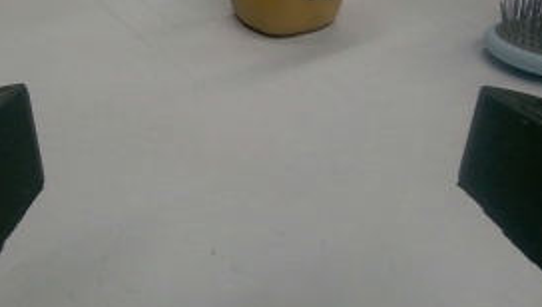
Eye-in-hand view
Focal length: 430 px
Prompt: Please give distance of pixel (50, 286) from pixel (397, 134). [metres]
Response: Just about 0.179m.

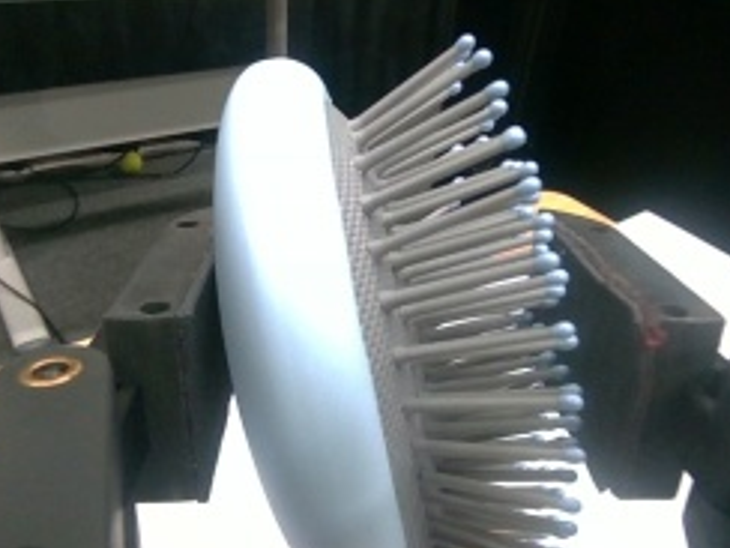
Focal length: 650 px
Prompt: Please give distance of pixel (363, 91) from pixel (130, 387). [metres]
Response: Just about 2.356m.

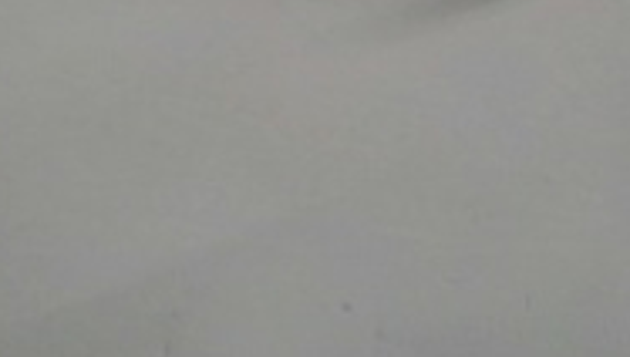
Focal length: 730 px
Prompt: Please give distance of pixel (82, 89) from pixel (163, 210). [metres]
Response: Just about 0.064m.

